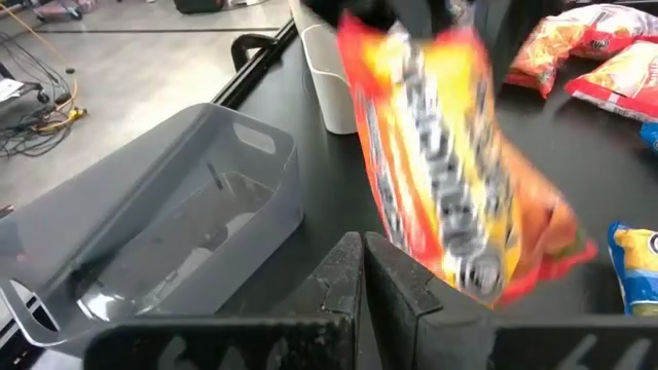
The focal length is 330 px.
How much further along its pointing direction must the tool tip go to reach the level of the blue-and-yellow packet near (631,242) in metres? 0.096 m.
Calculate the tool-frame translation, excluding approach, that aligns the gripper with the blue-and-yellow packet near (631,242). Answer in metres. Right 0.187 m, down 0.052 m.
